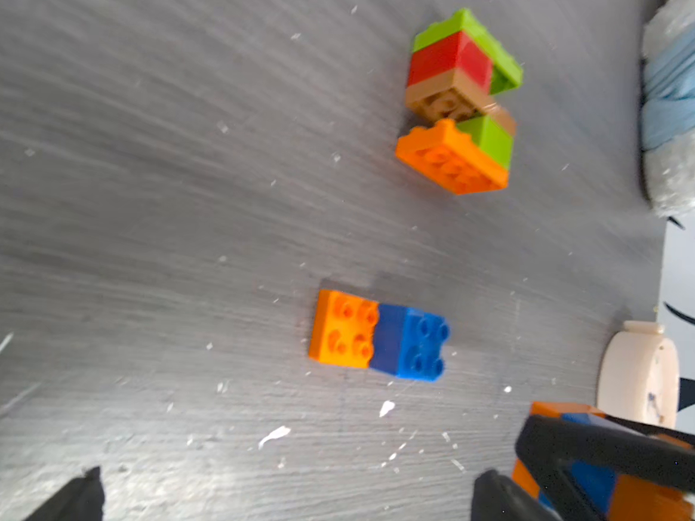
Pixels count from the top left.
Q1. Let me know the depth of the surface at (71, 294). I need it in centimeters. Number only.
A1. 11.9

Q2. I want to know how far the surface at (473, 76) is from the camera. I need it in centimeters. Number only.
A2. 22.7

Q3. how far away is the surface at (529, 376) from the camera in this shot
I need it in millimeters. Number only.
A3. 353

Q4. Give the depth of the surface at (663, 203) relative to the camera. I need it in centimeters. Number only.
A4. 52.6

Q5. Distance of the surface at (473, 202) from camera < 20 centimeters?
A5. No.

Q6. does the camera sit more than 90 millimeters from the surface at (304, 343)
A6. Yes.

